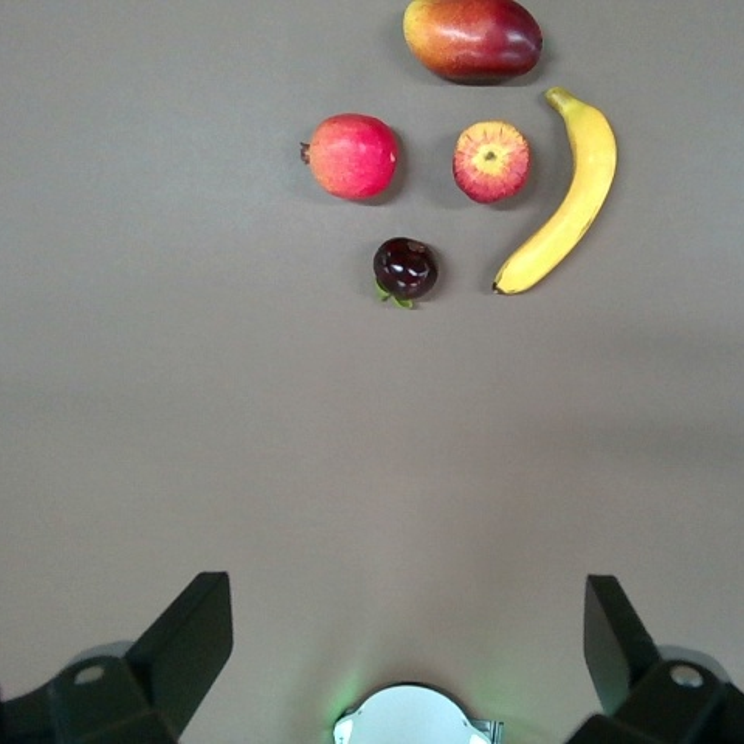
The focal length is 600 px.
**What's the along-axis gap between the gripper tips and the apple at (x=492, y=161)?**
37.1cm ahead.

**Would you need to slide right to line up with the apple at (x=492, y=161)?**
yes

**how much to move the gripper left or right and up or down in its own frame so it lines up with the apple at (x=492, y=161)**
Move 5.0cm right and 21.7cm up.

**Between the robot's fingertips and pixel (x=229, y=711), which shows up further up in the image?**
The robot's fingertips are further up in the image.

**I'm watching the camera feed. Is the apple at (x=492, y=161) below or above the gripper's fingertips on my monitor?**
In the picture, the apple at (x=492, y=161) is above the gripper's fingertips.

